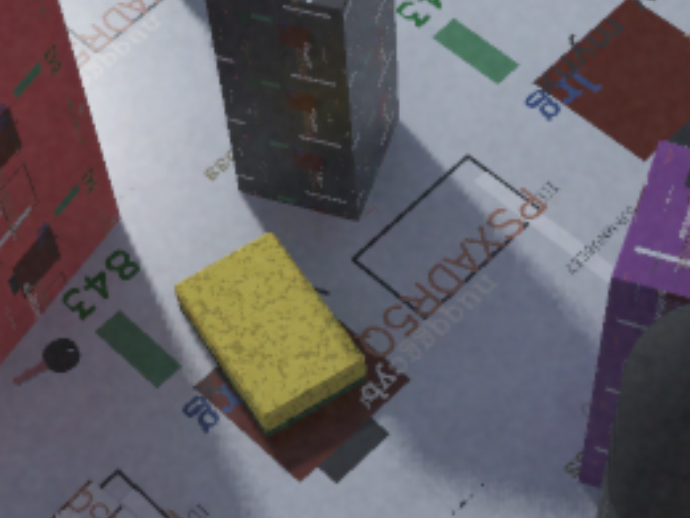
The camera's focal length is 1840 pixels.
I need the depth offset of the spot at pixel (334, 389) relative to the spot at pixel (635, 368), please. Answer in mm. Number only.
258
Is the gap between the camera and the spot at pixel (239, 104) smaller than 2300 millimeters? (yes/no)
Yes.
Find the distance between the spot at pixel (371, 107) and the camera. Answer in mm. Number only.
1008
Along the viewing direction, how far away is the spot at pixel (157, 17), in mm? Number only.
1138
Roughly how far is the spot at pixel (157, 17) from the spot at pixel (371, 107) in the actual scene, in mm? Number only.
196
Depth to the spot at pixel (474, 252), please. Answer in mm. Number only.
1040
What's the z-distance of the spot at pixel (159, 403) from the camera, in mm? Number only.
1001
